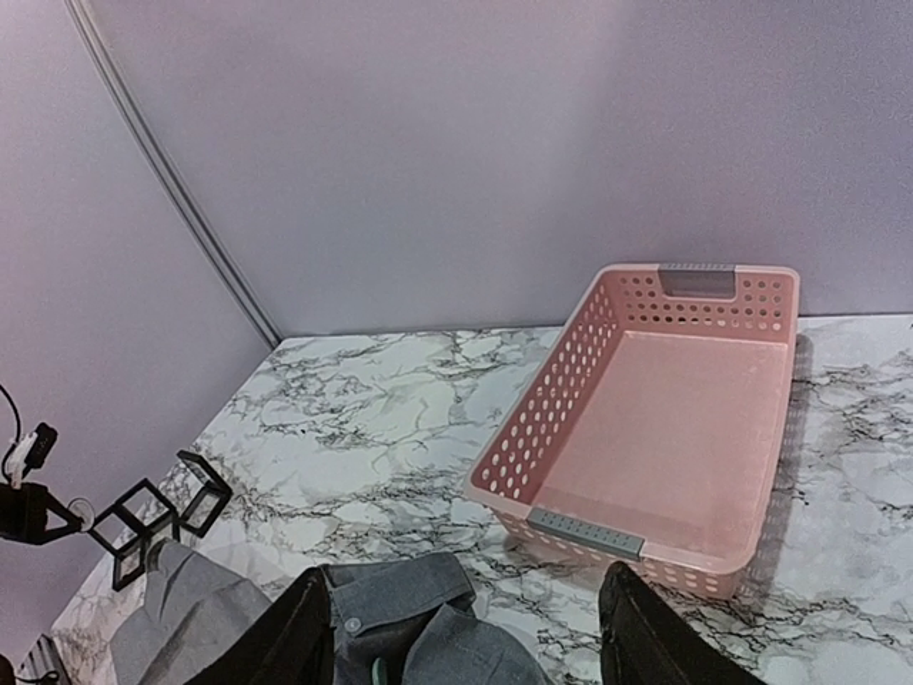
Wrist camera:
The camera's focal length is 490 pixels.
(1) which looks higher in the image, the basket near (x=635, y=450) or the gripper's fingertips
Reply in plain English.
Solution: In the image, the basket near (x=635, y=450) appears higher than the gripper's fingertips.
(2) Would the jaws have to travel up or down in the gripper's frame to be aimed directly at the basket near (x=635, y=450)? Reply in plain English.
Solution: Go down.
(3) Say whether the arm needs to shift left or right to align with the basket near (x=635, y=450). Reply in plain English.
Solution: Should be right.
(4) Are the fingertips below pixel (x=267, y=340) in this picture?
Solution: Yes.
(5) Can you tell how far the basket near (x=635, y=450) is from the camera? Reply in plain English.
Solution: The depth is 40.0 centimetres.
